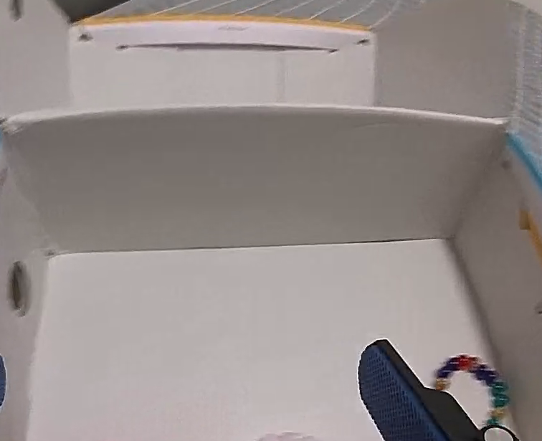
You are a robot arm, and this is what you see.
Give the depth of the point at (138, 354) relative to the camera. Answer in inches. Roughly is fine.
10 inches
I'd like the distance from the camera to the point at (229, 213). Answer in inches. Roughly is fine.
12 inches
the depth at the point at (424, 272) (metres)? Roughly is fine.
0.33 metres
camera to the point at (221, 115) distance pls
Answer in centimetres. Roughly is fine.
24 centimetres
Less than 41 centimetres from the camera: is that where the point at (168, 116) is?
yes
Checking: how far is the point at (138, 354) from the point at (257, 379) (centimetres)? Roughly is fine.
8 centimetres
